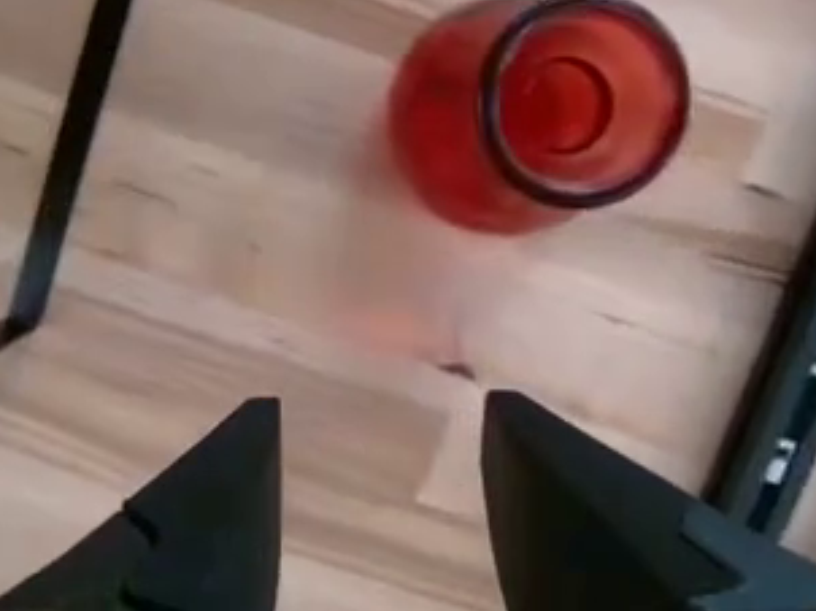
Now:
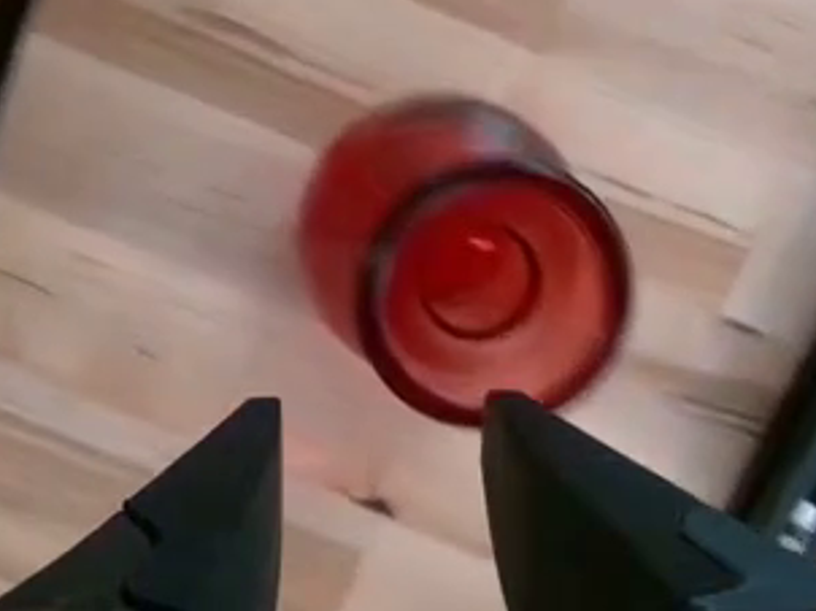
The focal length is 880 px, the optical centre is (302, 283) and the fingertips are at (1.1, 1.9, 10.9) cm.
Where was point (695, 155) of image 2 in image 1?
[712, 45]
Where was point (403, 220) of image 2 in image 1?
[497, 64]
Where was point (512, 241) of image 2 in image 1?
[586, 68]
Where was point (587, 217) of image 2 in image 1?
[651, 34]
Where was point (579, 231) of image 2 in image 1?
[647, 47]
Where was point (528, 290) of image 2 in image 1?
[608, 102]
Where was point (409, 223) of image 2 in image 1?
[502, 65]
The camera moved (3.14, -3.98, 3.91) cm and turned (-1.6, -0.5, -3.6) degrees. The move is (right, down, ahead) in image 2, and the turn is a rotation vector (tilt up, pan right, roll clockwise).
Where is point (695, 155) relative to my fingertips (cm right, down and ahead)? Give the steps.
Same point in image 1: (712, 45)
Lens distortion: small
Corrected for the turn = (712, 45) rotated by (1.6, 0.5, 3.6) degrees = (740, 44)
Parallax in y = 44 - 155 = -111 px
Pixels from centre = 44 - 283 = -239 px
Depth = (focal length × move down - pixels from centre × move ahead) / parallax = (880 × (-3.98) - (-239) × 3.91) / (-111) = (-3502.4 - (-934.49)) / (-111) = -2567.91 / (-111) = 23.1 cm
Right of the camera = (x - centre x) × depth / focal length = (695 - 302) × 23.1 / 880 = 10.3 cm
Down from the camera = (y - centre y) × depth / focal length = (155 - 283) × 23.1 / 880 = -3.4 cm
Offset = (right, down, depth) - fingertips = (10.3, -3.4, 23.1) - (1.1, 1.9, 10.9) = (9.2, -5.3, 12.2) cm
If I closed now, would that point be between the fingertips? no
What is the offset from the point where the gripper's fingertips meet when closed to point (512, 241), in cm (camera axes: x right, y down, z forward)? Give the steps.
Same point in image 1: (586, 68)
Lens distortion: small
Corrected for the turn = (586, 68) rotated by (1.6, 0.5, 3.6) degrees = (610, 60)
Parallax in y = 60 - 241 = -181 px
Pixels from centre = 60 - 283 = -223 px
Depth = (focal length × move down - pixels from centre × move ahead) / parallax = (880 × (-3.98) - (-223) × 3.91) / (-181) = (-3502.4 - (-871.93)) / (-181) = -2630.47 / (-181) = 14.5 cm
Right of the camera = (x - centre x) × depth / focal length = (512 - 302) × 14.5 / 880 = 3.5 cm
Down from the camera = (y - centre y) × depth / focal length = (241 - 283) × 14.5 / 880 = -0.7 cm
Offset = (right, down, depth) - fingertips = (3.5, -0.7, 14.5) - (1.1, 1.9, 10.9) = (2.4, -2.6, 3.6) cm
If I closed now, would that point be between the fingertips? no
